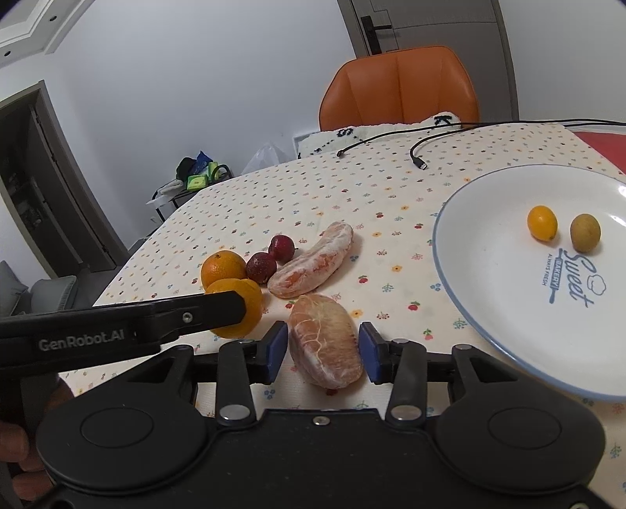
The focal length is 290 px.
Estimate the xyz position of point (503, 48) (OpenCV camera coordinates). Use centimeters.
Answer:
(100.4, -116.0, 105.5)

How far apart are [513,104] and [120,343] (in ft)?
6.237

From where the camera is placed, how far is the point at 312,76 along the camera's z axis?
56.20 inches

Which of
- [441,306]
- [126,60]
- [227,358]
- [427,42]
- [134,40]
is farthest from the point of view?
[126,60]

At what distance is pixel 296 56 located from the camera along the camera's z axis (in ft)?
4.460

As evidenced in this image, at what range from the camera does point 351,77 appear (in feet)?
2.504

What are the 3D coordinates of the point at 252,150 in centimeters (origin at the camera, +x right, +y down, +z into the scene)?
(-45.2, -70.5, 177.3)

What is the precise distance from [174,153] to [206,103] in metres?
0.486

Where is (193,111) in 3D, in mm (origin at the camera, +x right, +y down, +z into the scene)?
(-858, -979, 1638)

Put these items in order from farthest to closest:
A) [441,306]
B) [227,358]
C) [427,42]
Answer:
[427,42], [441,306], [227,358]

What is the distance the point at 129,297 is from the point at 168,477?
0.343 m

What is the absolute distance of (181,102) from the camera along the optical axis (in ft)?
5.240

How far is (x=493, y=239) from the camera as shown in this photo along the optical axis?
0.605ft

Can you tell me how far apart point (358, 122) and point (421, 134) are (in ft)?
1.378

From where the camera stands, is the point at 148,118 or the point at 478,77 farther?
the point at 148,118

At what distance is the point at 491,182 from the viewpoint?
0.197 metres

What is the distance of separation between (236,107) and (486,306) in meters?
1.856

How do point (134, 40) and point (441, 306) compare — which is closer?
point (441, 306)

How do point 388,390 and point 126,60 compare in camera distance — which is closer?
point 388,390

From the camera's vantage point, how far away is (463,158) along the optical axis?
323 mm

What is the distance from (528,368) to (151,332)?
0.474 ft

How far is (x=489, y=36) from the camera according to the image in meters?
1.041

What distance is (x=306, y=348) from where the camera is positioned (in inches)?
5.01
